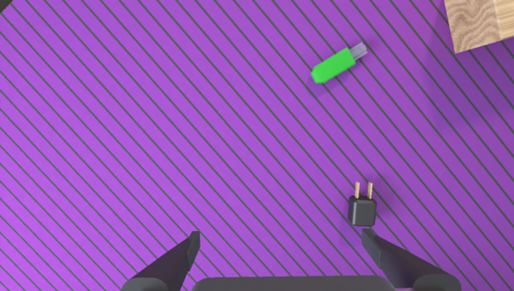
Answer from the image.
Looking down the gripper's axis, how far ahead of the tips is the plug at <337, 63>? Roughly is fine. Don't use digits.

Thirteen centimetres.

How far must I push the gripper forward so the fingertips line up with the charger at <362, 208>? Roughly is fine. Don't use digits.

Twelve centimetres.

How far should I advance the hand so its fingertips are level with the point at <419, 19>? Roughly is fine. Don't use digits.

Fourteen centimetres.

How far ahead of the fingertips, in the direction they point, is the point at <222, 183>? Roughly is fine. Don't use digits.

Fourteen centimetres.

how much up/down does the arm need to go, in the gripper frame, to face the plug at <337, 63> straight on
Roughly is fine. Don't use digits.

Up: twelve centimetres.

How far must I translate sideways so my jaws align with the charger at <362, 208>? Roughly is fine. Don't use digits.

Right: nine centimetres.

